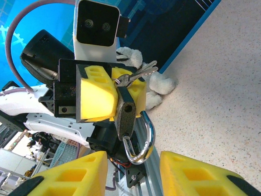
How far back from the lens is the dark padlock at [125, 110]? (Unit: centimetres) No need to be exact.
11

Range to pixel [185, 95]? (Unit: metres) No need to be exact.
0.45

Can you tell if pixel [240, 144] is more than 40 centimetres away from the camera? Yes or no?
No

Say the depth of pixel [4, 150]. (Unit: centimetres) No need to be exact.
412

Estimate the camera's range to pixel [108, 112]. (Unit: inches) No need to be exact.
5

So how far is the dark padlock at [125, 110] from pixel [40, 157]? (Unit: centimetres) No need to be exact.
448

